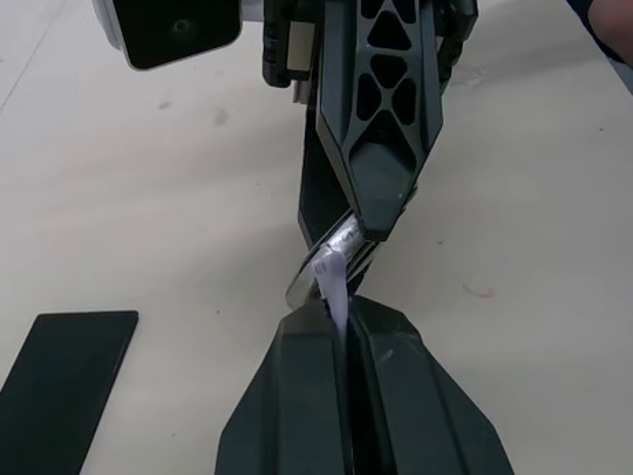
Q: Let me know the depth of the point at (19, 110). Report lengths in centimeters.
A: 40.0
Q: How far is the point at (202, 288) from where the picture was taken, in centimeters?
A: 24.0
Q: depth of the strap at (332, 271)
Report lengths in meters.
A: 0.095
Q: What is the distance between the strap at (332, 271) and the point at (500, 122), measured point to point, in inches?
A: 7.9
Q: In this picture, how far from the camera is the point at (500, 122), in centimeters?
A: 26.6
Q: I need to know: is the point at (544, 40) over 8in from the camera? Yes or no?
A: yes
